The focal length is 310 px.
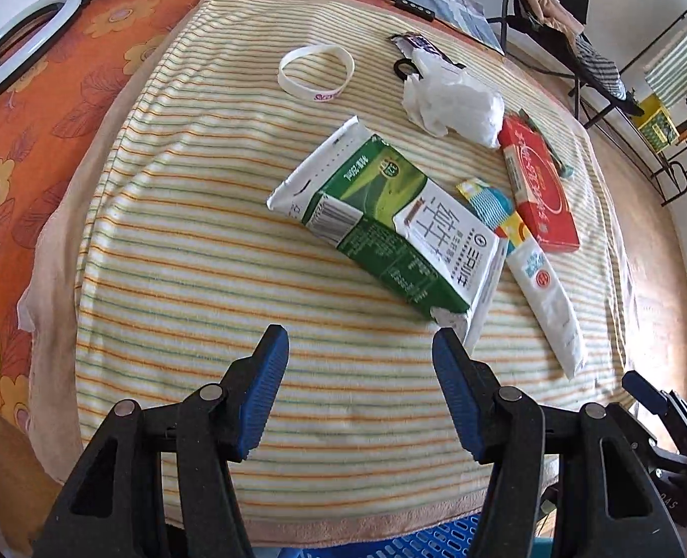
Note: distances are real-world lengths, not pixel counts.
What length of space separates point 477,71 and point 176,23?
36.1 cm

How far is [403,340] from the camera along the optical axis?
17.8 cm

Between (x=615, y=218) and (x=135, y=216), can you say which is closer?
(x=135, y=216)

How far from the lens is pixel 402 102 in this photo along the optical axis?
21.5 cm

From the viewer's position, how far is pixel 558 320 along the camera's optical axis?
0.683 feet

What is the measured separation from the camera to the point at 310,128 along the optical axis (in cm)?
19.6

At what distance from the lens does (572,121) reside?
37.9 cm

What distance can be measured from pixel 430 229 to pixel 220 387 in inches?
5.62

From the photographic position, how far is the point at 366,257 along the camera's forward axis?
174 millimetres

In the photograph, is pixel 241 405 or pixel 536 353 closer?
pixel 241 405

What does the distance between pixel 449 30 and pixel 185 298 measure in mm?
521

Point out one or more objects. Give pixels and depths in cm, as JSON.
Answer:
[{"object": "red box", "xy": [539, 188], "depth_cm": 23.2}, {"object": "white wristband", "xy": [317, 73], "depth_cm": 21.0}, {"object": "flattened green milk carton", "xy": [386, 223], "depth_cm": 15.4}, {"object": "long white tube", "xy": [547, 289], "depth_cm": 20.9}, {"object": "striped towel", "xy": [206, 264], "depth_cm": 15.6}, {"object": "small blue-striped wrapper", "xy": [486, 198], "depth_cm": 21.6}]

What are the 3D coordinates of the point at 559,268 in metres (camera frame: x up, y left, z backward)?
(0.006, -0.205, -0.243)

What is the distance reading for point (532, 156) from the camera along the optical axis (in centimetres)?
24.1

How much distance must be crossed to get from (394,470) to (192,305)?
0.148m

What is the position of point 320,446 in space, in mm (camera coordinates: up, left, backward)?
(-93, 13, -152)

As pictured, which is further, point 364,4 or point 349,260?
point 364,4

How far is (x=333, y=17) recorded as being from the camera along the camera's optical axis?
238 mm
